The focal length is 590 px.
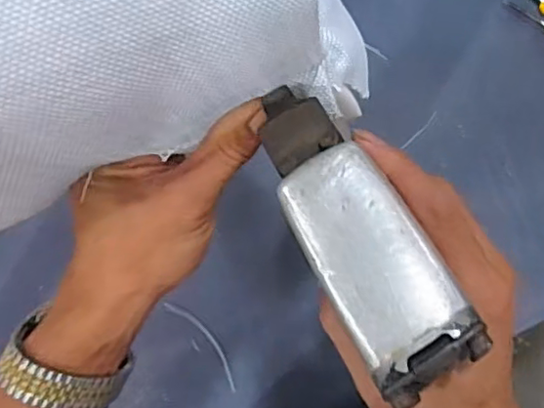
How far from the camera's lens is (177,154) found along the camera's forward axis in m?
0.290

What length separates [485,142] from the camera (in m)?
0.610

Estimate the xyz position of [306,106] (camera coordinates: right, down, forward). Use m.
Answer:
(0.015, -0.042, 0.255)

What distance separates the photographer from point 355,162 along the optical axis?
225 millimetres

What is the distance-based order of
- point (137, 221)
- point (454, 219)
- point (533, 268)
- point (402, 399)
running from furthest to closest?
point (533, 268)
point (137, 221)
point (454, 219)
point (402, 399)

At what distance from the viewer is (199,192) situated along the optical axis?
281 mm

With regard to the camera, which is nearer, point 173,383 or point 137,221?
point 137,221

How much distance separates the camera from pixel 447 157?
618 mm

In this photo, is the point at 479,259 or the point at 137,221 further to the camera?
the point at 137,221

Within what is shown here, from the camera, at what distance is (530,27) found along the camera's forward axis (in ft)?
1.995

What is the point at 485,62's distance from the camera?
61.3cm

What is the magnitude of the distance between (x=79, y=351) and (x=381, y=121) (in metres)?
0.420

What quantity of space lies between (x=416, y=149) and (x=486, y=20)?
17.1cm

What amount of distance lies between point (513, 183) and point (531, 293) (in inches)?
4.55

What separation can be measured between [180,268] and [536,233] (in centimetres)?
44.2

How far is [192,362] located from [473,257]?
45.8 centimetres

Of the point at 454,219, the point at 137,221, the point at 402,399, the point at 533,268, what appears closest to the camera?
the point at 402,399

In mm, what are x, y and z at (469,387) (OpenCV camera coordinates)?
(82, 75, 247)

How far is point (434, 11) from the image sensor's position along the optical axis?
0.634m

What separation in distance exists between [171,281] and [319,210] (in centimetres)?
10.6

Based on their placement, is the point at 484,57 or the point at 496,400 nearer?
the point at 496,400

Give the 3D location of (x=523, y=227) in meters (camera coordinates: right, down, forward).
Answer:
(0.268, 0.028, 0.605)

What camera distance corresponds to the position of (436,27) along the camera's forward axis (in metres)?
0.633
